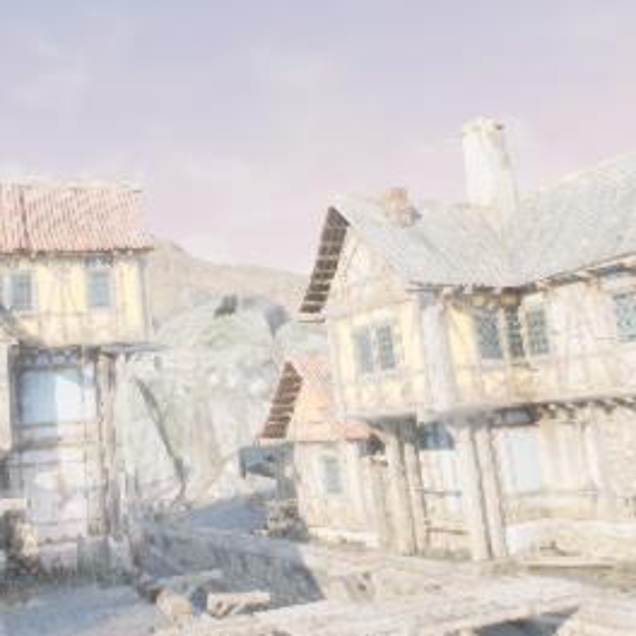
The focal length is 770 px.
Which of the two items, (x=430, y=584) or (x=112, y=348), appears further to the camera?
(x=112, y=348)

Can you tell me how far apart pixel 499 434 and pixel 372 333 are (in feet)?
13.6

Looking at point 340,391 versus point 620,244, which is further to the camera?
point 340,391

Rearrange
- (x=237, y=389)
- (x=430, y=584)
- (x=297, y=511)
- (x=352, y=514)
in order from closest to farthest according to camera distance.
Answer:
(x=430, y=584) → (x=352, y=514) → (x=297, y=511) → (x=237, y=389)

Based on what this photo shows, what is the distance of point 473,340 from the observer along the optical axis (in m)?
20.8

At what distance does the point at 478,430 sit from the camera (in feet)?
69.7

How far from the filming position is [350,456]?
25.8 metres

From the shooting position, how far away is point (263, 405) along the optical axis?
5732 centimetres

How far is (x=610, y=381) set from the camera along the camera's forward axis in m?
20.0

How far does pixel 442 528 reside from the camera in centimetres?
2245

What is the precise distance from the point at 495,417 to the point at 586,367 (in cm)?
262

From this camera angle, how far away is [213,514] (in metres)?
36.8

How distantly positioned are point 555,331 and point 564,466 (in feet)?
14.3

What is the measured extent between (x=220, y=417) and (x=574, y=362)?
1584 inches

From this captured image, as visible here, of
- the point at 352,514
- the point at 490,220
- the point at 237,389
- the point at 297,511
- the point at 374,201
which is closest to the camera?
the point at 374,201

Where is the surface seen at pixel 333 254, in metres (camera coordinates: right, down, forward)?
(0.26, -1.81, 22.66)

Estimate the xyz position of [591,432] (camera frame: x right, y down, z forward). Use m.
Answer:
(6.48, 2.85, 21.13)

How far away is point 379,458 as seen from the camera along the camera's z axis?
2477 cm

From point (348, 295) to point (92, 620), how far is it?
11.1 meters

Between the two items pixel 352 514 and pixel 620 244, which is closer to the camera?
pixel 620 244

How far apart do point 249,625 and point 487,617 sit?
4.46 meters

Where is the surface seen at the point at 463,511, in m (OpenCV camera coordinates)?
(3.68, 5.28, 22.34)

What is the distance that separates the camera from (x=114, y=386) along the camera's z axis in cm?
6157
